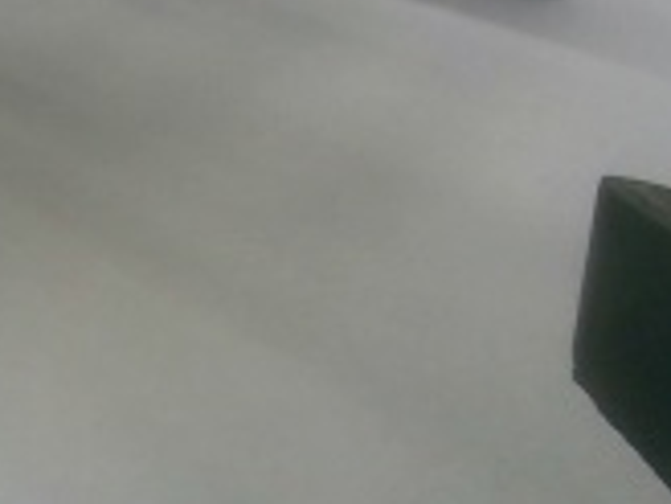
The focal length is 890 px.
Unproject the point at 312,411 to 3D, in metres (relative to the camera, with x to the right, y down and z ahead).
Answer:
(-0.006, 0.033, 0.194)

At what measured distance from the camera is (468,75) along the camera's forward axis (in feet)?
0.908

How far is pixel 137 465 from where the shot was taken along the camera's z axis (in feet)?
0.604

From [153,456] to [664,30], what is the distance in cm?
20.8

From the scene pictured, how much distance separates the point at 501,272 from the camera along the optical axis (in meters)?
0.223

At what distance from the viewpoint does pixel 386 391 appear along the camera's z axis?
199 millimetres

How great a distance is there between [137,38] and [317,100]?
0.071 metres

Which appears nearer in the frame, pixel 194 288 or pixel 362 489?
pixel 362 489

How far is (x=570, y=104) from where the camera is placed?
0.877 ft

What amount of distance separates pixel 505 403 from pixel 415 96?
0.106 metres

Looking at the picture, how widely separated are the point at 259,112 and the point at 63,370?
102 millimetres

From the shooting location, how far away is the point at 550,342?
0.209 metres

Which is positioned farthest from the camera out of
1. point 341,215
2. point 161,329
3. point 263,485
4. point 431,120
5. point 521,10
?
point 521,10

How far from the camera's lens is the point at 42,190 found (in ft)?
0.787

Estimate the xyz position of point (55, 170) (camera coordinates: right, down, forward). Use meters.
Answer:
(-0.080, -0.023, 0.246)

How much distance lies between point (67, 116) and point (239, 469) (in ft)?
0.430

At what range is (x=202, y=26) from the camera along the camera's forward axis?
0.296 metres

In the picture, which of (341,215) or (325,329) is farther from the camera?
(341,215)

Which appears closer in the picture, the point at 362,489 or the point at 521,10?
the point at 362,489

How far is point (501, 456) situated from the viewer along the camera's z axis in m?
0.189

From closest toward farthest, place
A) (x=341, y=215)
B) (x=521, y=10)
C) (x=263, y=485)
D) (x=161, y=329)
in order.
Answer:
(x=263, y=485)
(x=161, y=329)
(x=341, y=215)
(x=521, y=10)

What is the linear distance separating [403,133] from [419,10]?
0.066m

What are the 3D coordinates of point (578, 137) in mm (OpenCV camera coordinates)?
(65, -32, 257)
